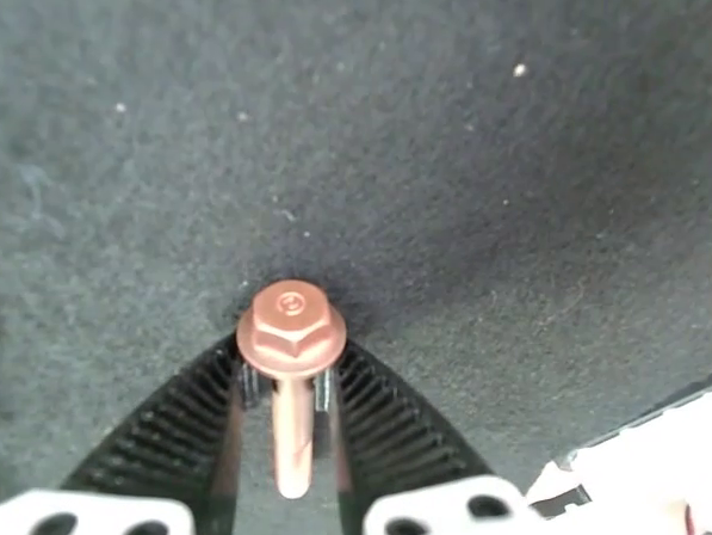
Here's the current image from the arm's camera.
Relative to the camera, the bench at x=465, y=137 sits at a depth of 11.2 centimetres.
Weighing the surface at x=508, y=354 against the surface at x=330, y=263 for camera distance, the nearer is the surface at x=330, y=263.
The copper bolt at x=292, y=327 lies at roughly 10.8 centimetres from the camera.
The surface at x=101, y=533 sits 6.9 centimetres from the camera.
